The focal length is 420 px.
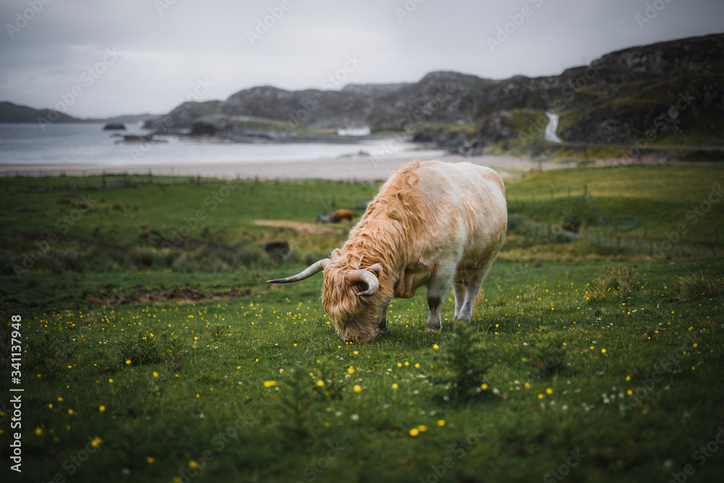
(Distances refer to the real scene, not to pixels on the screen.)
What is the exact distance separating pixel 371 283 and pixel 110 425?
3818mm

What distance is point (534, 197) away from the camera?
4472cm

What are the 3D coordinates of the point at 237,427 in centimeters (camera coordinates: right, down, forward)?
(-134, 200, 450)

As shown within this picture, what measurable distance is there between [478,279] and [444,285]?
1.90 m

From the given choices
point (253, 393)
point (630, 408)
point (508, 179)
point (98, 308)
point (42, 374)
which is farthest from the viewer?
point (508, 179)

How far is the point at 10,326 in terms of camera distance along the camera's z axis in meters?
8.62

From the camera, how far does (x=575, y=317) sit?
8.95 m

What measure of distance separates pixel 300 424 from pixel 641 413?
3505mm

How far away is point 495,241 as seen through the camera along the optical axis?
30.0 ft

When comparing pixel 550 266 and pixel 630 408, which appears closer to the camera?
pixel 630 408

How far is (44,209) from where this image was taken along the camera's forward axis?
34562 millimetres

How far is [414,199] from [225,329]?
18.4 ft

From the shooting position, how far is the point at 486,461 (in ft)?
12.4

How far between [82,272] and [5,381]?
17139 mm

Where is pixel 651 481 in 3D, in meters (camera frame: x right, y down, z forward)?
(2.36, 1.96, 3.42)

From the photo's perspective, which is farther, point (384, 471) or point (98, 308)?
point (98, 308)

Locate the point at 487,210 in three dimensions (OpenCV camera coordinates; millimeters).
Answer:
(2638, -654, 8781)

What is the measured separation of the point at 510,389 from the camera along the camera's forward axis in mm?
5285

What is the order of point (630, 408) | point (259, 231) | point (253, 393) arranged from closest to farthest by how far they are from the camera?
point (630, 408) < point (253, 393) < point (259, 231)

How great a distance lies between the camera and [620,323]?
8117mm

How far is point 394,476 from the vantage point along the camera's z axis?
368 centimetres

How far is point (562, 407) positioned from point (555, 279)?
13.0 metres

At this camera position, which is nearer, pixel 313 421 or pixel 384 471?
pixel 384 471
